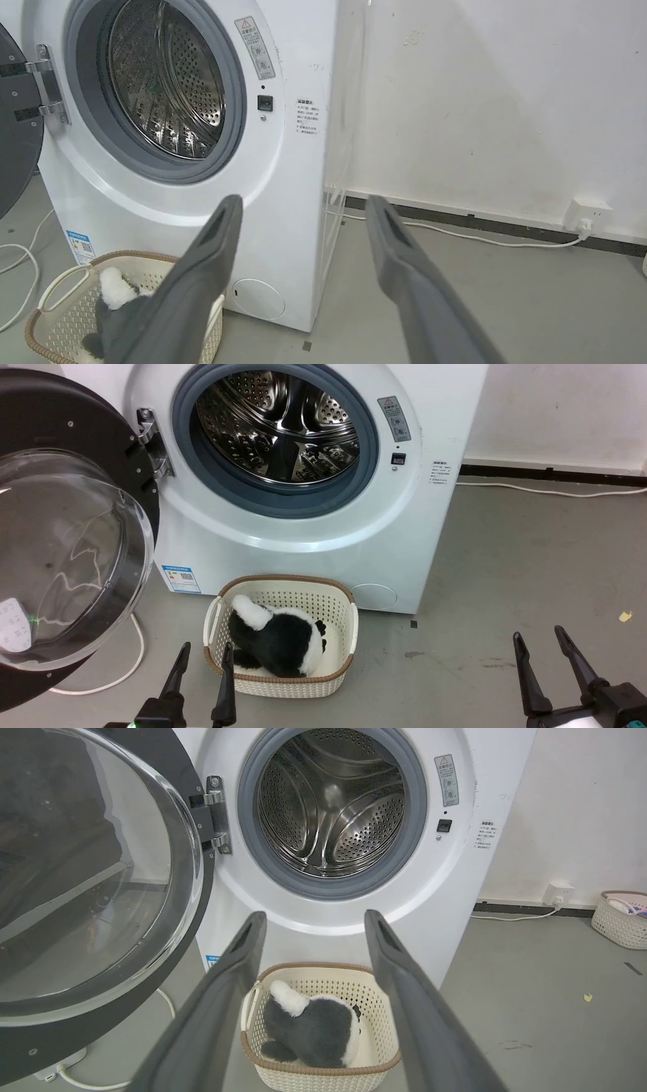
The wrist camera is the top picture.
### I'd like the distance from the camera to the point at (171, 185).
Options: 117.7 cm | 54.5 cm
54.5 cm

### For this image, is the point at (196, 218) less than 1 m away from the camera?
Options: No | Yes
Yes

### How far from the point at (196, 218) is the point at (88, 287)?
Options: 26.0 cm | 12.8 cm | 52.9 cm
26.0 cm

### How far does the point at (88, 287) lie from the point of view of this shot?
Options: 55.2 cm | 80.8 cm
55.2 cm

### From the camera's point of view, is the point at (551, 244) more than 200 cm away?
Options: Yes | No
No

